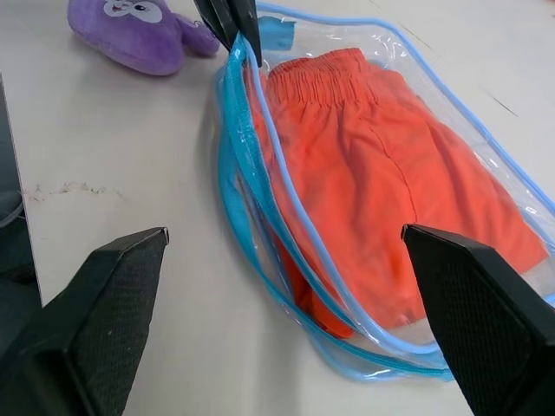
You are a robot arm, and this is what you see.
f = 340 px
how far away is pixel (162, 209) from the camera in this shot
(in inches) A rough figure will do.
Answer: 8 in
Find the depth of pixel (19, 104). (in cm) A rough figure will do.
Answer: 23 cm
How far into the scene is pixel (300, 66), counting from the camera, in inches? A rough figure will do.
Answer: 10 in
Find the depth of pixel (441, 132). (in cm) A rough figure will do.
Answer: 23 cm
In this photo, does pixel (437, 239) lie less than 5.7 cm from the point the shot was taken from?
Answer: no
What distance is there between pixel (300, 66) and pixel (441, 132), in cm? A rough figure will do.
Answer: 11 cm
